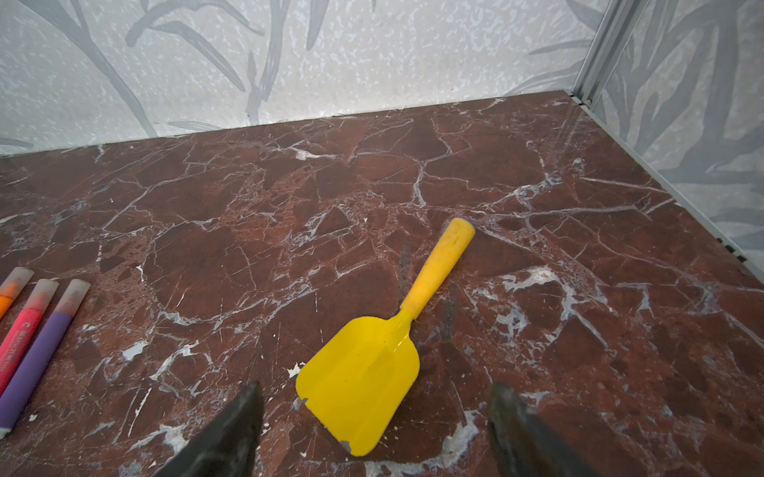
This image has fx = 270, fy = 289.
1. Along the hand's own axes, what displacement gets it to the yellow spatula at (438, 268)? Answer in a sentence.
It's 6.2 cm right, 4.2 cm down and 14.3 cm forward in the gripper's frame.
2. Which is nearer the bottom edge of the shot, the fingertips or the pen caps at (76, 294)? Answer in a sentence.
The fingertips are nearer the bottom of the shot than the pen caps at (76, 294).
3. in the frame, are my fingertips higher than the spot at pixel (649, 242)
No.
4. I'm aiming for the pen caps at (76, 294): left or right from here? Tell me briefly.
My answer: left.
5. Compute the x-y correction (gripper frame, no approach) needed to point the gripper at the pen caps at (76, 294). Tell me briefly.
Go 30.7 cm left and 8.6 cm down.
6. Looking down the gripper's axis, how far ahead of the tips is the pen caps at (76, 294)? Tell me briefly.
16.9 cm more.
